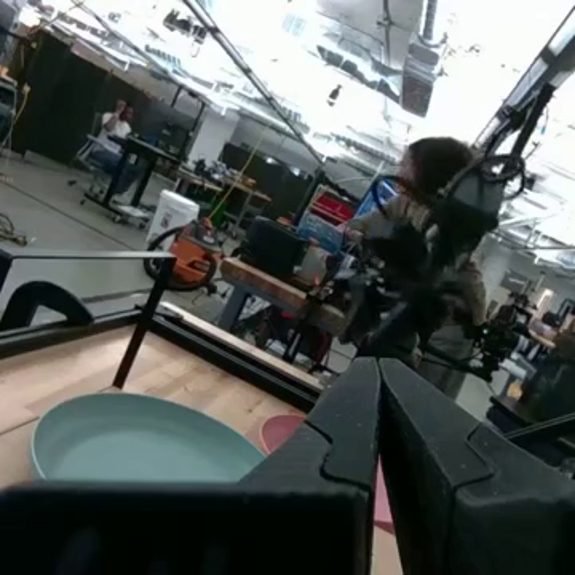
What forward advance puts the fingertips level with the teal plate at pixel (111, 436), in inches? Roughly 9.2 inches.
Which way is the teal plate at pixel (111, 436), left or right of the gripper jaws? Left.
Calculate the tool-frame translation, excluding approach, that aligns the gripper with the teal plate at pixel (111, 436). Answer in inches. 7.2 inches to the left, 7.2 inches down.
